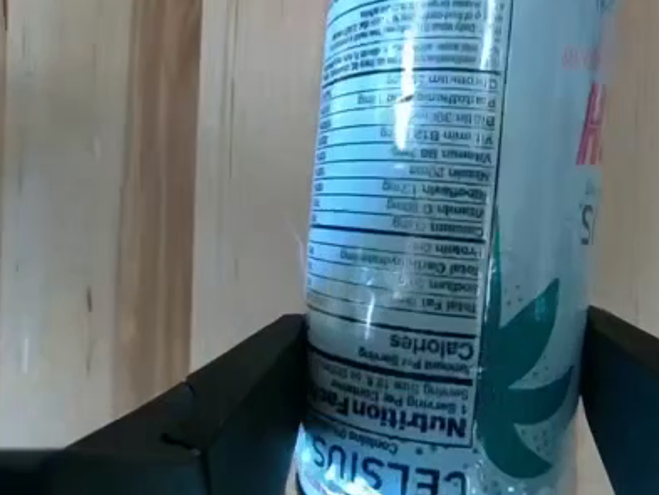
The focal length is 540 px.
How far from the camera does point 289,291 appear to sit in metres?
0.14

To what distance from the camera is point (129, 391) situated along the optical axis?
136 millimetres

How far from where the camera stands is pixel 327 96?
9.3 centimetres

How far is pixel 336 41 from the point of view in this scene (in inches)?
3.58

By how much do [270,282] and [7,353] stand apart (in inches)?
2.46

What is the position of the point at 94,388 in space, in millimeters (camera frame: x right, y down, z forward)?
(-55, 33, 136)

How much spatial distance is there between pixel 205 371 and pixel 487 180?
0.05 metres

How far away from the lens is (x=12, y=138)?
0.435ft

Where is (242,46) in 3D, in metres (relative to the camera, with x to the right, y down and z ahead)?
(-0.021, -0.048, 0.133)

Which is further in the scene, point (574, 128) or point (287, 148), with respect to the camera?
point (287, 148)

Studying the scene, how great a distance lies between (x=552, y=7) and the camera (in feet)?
0.25

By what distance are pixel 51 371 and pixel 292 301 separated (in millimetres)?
58

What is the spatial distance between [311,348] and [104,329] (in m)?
0.06

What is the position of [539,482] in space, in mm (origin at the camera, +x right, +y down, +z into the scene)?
(34, 38, 85)

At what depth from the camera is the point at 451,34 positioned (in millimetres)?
77

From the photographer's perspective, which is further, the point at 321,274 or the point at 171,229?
the point at 171,229

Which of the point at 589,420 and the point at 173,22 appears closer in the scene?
the point at 589,420

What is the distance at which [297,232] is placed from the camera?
0.14 meters

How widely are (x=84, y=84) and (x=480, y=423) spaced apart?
11.5 cm

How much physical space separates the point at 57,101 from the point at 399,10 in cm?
9.0

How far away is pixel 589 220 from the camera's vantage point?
0.08m

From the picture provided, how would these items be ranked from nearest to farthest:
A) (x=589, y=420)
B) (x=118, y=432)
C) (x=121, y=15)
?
1. (x=118, y=432)
2. (x=589, y=420)
3. (x=121, y=15)

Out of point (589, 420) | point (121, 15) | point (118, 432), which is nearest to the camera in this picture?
point (118, 432)
